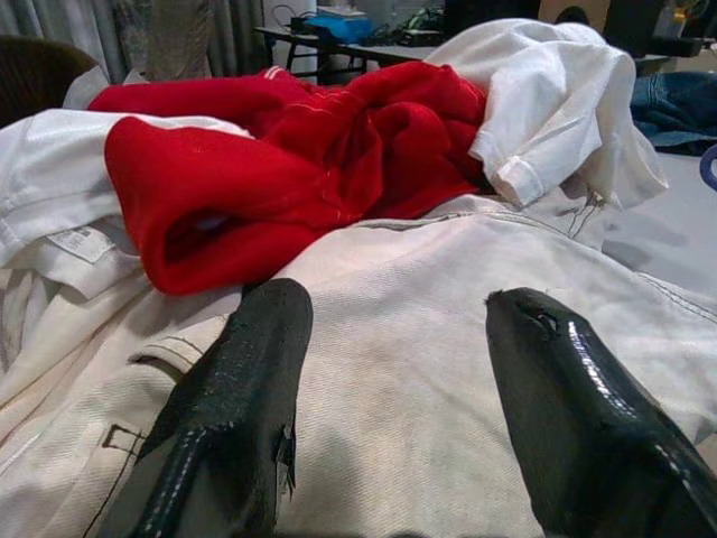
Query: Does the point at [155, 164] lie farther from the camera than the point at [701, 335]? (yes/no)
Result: no
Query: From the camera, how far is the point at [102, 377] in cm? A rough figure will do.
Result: around 19 cm
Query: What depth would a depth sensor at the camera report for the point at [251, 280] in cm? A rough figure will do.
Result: around 22 cm
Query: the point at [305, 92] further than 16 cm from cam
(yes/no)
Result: yes
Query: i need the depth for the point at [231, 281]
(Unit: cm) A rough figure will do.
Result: around 21 cm
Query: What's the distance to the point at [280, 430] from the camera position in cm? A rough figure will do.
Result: around 8 cm
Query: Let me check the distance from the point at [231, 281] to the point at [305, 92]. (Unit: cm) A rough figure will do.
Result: around 25 cm
